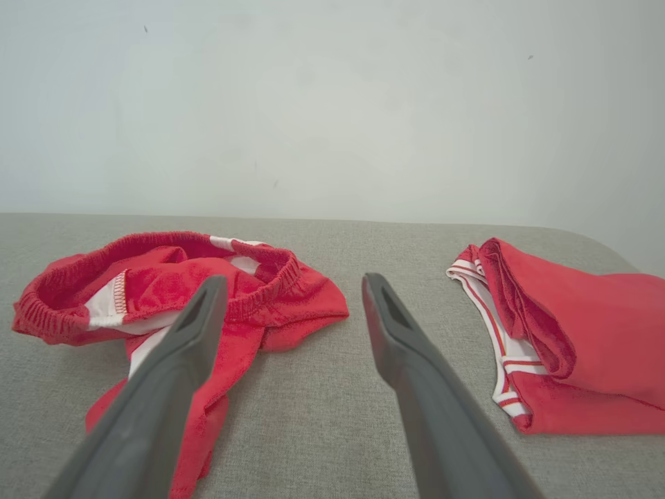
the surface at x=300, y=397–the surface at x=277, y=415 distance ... 19mm.
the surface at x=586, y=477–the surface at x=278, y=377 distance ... 195mm.
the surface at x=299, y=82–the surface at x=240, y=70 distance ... 93mm.
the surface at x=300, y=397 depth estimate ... 220mm.
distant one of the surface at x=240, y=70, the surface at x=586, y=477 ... The surface at x=240, y=70.
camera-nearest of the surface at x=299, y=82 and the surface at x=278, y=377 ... The surface at x=278, y=377.
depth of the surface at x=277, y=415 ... 209mm.
